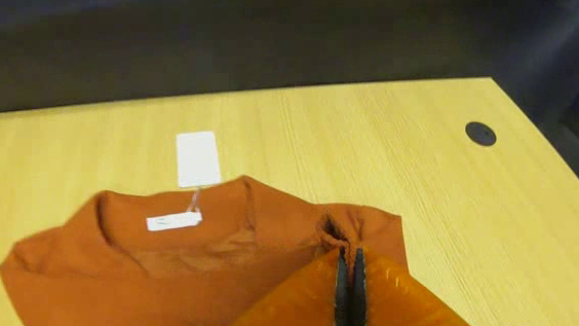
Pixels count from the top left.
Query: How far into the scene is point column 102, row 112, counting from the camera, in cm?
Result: 33.5
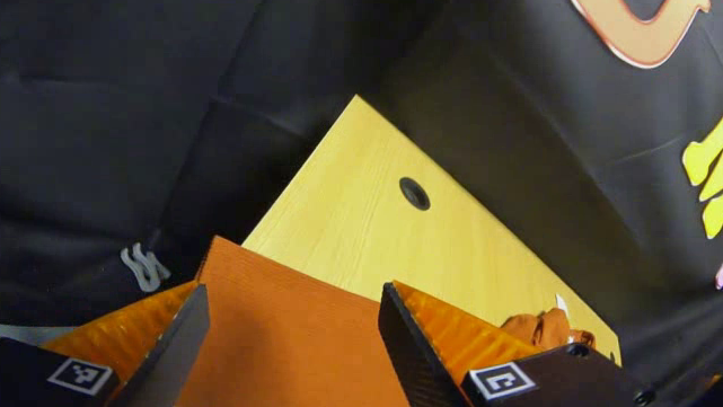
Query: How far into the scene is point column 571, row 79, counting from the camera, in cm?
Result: 39.2
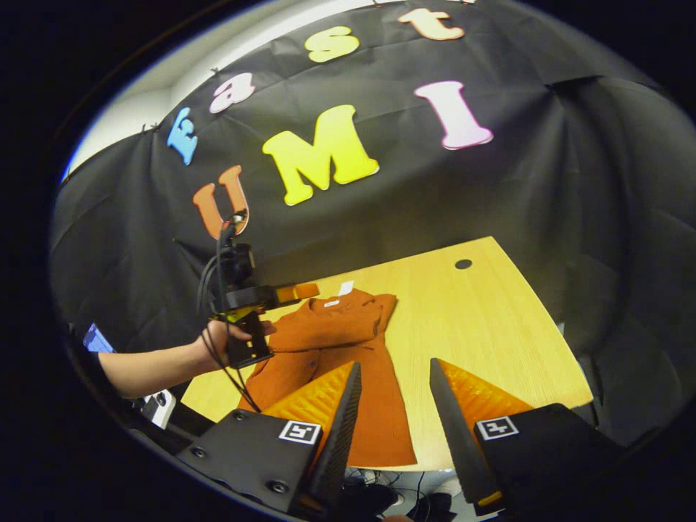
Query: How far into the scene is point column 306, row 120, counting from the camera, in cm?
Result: 64.4
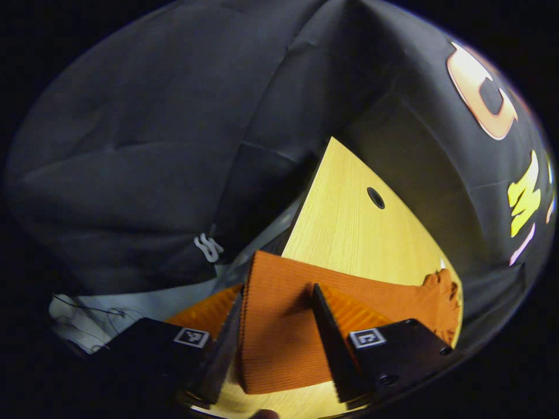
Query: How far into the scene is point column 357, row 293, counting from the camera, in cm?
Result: 14.1
